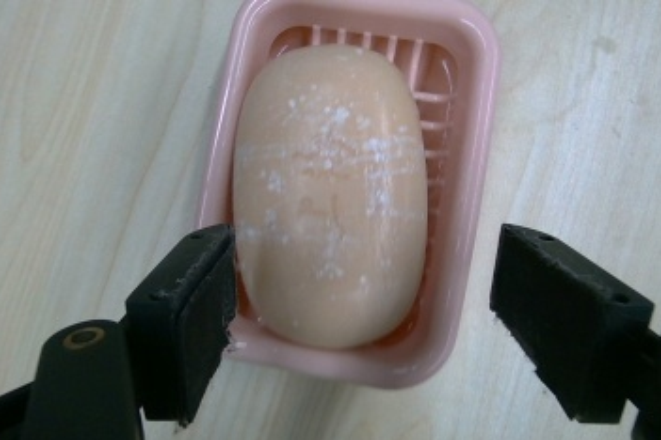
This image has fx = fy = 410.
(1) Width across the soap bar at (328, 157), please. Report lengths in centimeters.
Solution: It measures about 5.6cm.
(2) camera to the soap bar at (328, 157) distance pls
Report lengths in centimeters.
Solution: Its depth is about 11.2cm.
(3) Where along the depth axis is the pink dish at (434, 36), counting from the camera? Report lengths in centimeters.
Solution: It's 13.2cm away.
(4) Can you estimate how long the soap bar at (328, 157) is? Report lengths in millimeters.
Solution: It measures roughly 89mm.
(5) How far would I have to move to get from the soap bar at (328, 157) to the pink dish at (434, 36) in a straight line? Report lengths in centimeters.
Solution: Roughly 5.8cm in a straight line.
